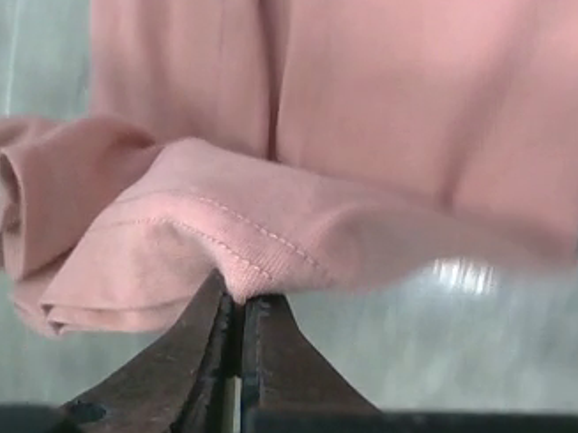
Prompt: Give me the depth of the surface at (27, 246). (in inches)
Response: 8.1 inches

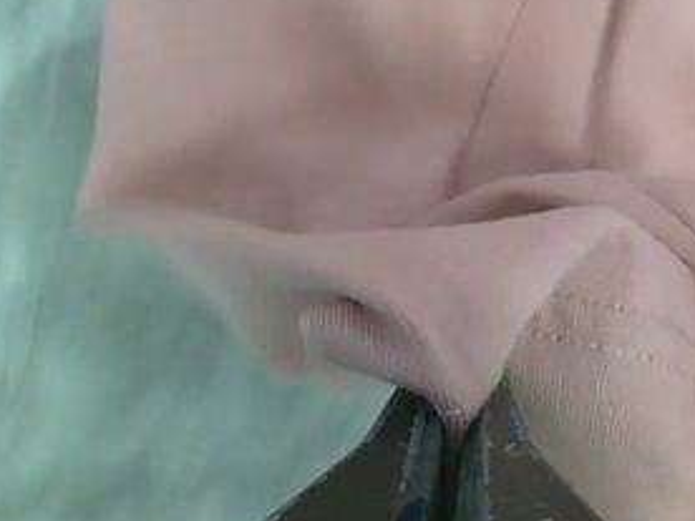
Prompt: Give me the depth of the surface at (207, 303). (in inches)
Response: 8.9 inches

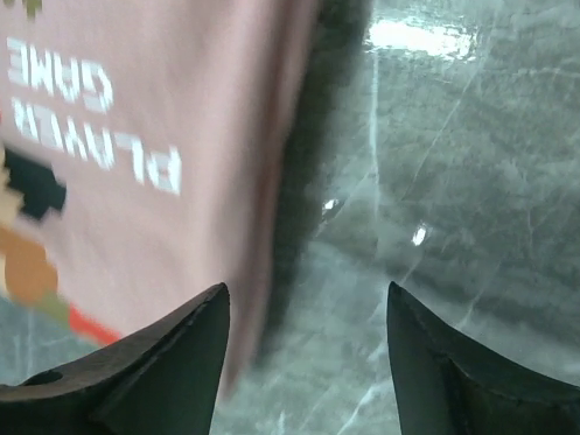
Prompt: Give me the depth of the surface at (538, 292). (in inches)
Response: 5.4 inches

